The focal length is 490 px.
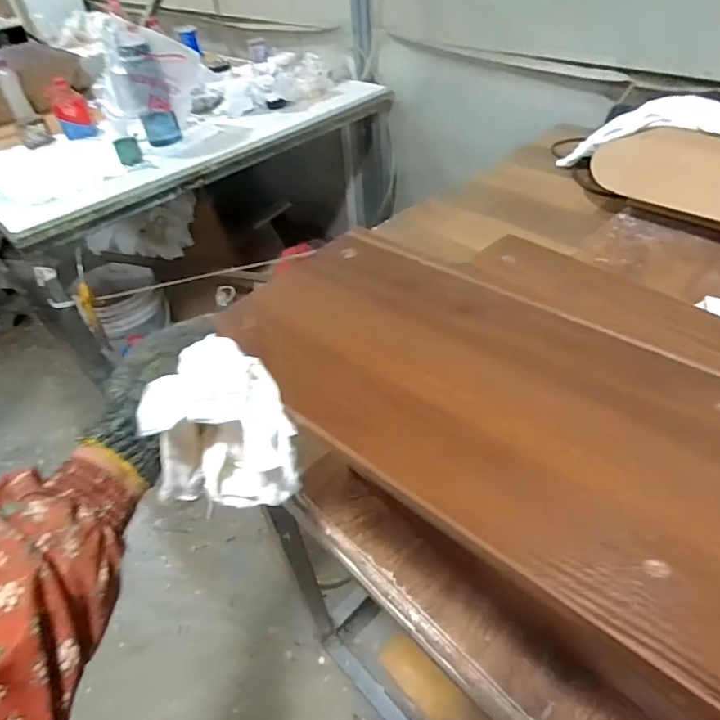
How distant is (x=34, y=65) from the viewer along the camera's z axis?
5.019 feet

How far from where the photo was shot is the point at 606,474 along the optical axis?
28.1 cm

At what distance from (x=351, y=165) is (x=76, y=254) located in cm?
114.0

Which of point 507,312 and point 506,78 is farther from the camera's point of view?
point 506,78

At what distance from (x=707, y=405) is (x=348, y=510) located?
0.330 m

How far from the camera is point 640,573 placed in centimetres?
24.2

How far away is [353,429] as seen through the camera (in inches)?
12.32

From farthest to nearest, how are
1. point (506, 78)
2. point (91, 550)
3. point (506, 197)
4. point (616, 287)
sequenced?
point (506, 78) > point (506, 197) > point (616, 287) > point (91, 550)

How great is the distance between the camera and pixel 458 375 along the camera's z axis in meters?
0.337

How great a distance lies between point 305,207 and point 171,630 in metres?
1.747

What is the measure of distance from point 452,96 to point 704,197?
0.903m

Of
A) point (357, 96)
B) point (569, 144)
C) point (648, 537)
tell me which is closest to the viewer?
point (648, 537)

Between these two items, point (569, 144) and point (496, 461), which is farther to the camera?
point (569, 144)

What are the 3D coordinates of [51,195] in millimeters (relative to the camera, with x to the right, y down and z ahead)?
(-697, -371, 1101)

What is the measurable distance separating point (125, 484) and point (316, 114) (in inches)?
54.49

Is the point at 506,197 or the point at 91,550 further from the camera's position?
the point at 506,197

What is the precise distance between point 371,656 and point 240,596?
0.395m

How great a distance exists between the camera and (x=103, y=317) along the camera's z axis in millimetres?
1493

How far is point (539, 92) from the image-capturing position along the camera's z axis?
136.7 centimetres

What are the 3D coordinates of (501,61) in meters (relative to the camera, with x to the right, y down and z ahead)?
(0.395, -0.835, 1.370)

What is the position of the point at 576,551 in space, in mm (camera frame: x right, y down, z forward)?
(111, 98, 252)

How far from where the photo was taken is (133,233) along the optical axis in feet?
5.034

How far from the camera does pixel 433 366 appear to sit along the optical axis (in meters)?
0.346
